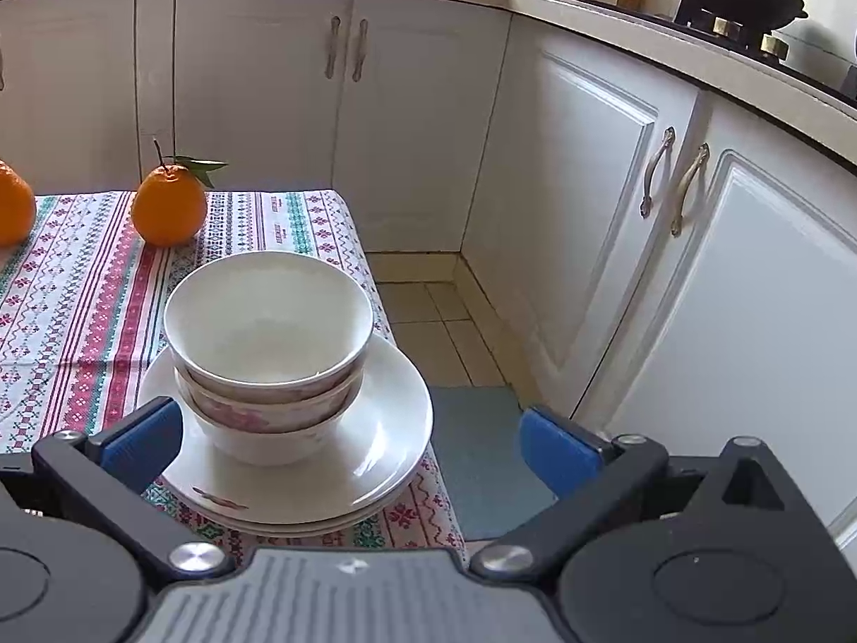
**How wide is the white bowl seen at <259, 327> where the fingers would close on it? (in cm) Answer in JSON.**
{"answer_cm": 10.9}

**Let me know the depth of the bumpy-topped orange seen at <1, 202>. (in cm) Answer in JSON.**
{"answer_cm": 45.1}

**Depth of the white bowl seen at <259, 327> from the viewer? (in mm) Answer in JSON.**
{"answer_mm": 310}

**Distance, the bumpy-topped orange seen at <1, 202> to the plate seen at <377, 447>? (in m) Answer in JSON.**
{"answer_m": 0.442}

